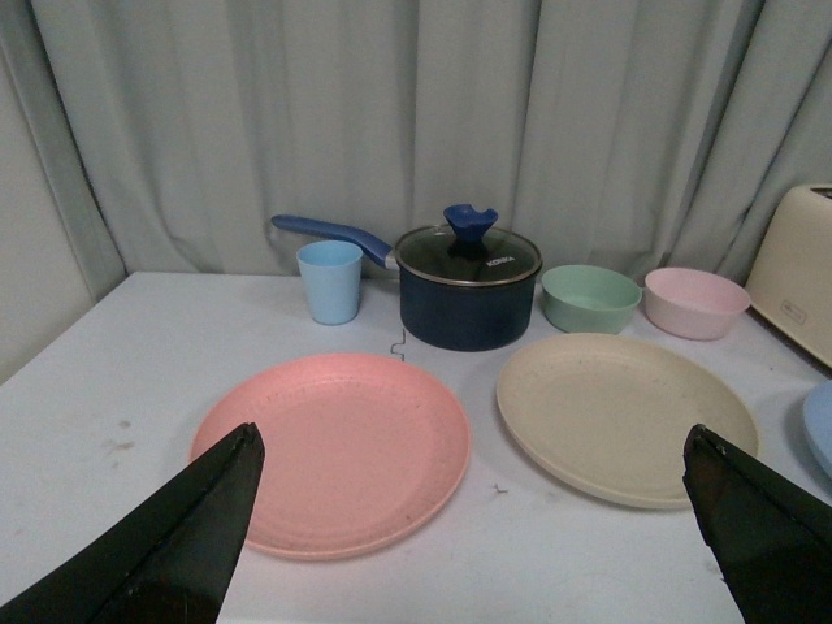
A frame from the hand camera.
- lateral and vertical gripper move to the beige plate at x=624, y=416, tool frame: 7.4 inches right / 9.9 inches down
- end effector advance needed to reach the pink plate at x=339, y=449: 10.0 inches
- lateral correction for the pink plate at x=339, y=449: left
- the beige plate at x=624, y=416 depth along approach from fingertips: 11.7 inches
